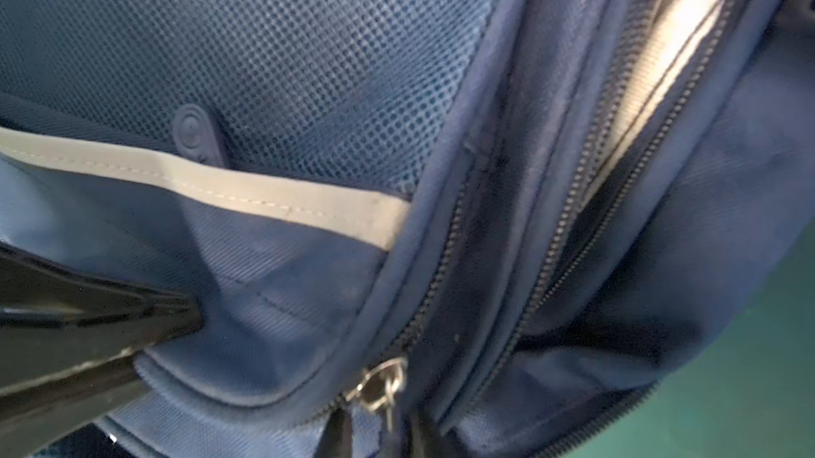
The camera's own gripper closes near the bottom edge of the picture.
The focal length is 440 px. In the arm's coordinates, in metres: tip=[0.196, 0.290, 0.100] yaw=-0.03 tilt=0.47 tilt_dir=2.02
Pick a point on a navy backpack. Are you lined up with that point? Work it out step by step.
Navy backpack: at (455, 93)
Spot straight below the gripper: (368, 447)
Offset right in the image ≈ 0.019 m
Offset up in the image ≈ 0.070 m
Image right, in the arm's axes = (cos(yaw), sin(yaw)) = (cos(-0.03), sin(-0.03)) = (1.000, -0.030)
Image up, in the arm's axes = (-sin(yaw), cos(yaw)) = (0.030, 1.000)
Move = offset right × image right + offset up × image up = 0.019 × (1.000, -0.030) + 0.070 × (0.030, 1.000) = (0.021, 0.069) m
New position = tip + move = (0.196, 0.290) + (0.021, 0.069) = (0.217, 0.359) m
Distance to move = √(0.021² + 0.069²) = 0.072 m
Lined up (within 0.02 m)? 0.072 ≥ 0.02, so no
